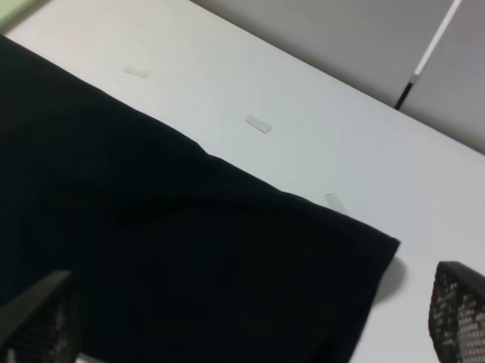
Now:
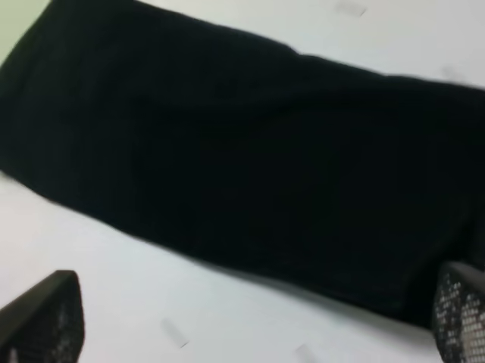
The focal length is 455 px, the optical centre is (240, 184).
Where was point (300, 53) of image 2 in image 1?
[208, 153]
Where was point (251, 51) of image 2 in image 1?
[165, 142]
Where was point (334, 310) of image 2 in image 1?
out of view
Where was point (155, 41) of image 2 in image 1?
[73, 112]
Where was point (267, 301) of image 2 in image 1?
out of view
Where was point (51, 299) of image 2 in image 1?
on the gripper
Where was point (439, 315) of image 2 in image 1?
on the gripper
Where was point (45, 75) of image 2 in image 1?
out of view
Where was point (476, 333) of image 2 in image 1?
on the gripper
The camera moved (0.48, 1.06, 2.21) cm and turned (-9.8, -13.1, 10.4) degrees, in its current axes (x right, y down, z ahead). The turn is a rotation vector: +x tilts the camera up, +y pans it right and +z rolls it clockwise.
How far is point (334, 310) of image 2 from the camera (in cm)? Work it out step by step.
Match in image 1: out of view, so can't triangulate
Depth by eye ≈ 36.5 cm
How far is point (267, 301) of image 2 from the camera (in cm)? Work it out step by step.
Match in image 1: out of view, so can't triangulate
Depth by eye ≈ 37.9 cm
